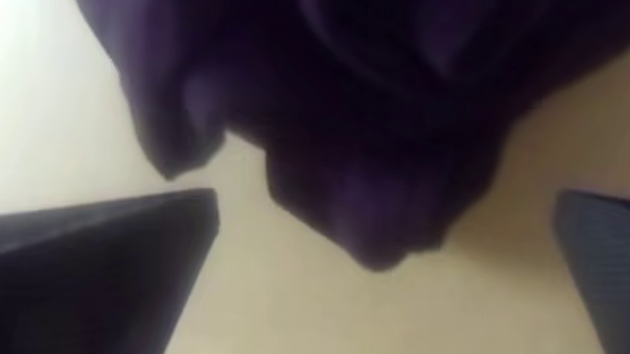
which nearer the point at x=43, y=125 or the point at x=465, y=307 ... the point at x=465, y=307
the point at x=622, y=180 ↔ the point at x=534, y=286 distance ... 54 mm
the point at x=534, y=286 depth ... 200 mm
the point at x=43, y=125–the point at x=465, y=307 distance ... 231 mm
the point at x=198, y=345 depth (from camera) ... 257 mm
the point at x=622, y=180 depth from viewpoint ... 183 mm
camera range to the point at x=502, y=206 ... 200 mm
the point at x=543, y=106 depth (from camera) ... 189 mm
